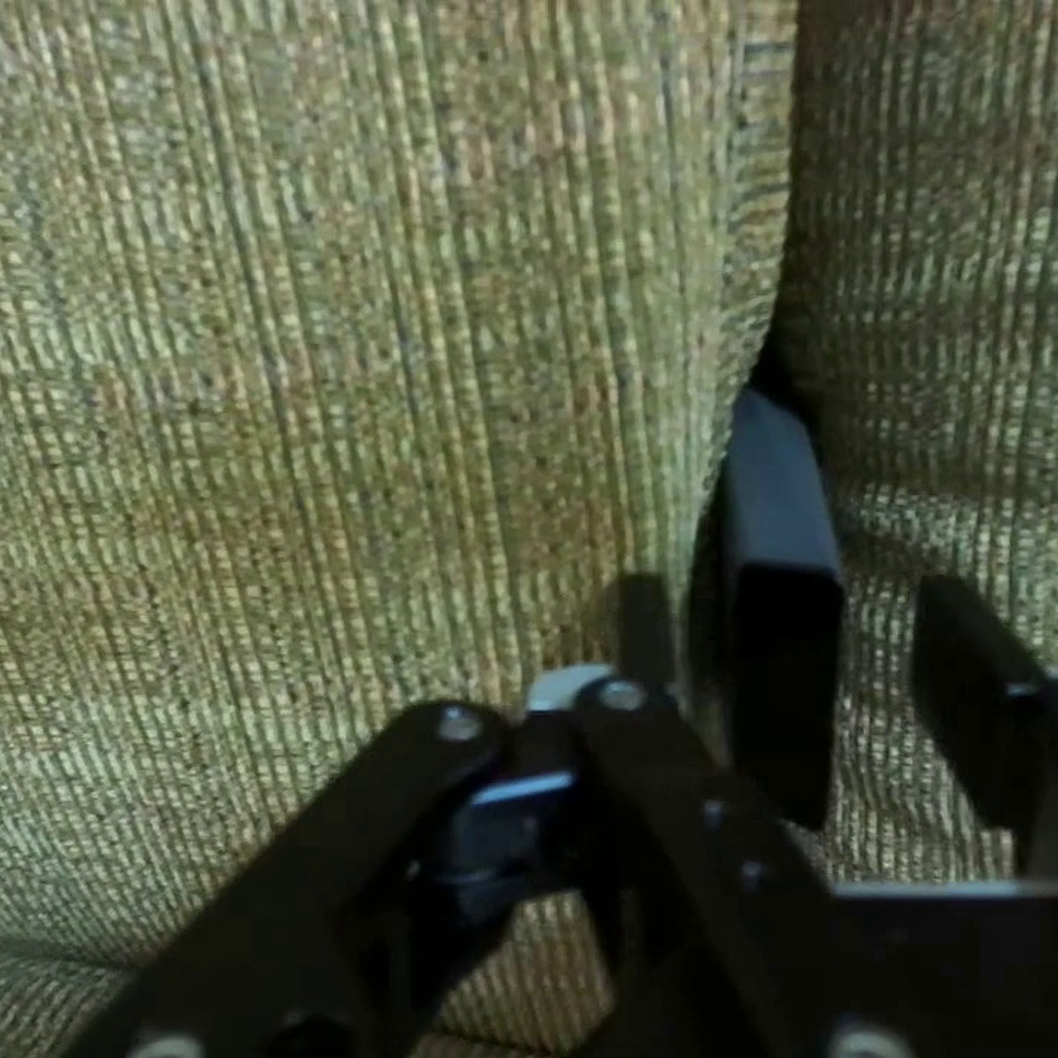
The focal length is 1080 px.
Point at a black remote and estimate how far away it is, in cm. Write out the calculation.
Position in the image: (783, 588)
Endpoints: (722, 607), (844, 610)
Size in pixels = √((844 − 722)² + (610 − 607)²) = 122 px
Physical size ≈ 1.8 cm
Depth = focal length × physical size ÷ size in pixels = 1080 × 1.8 ÷ 122 = 15.9 cm
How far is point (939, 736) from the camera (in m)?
0.156
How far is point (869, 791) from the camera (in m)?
0.223
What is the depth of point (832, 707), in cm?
16.4
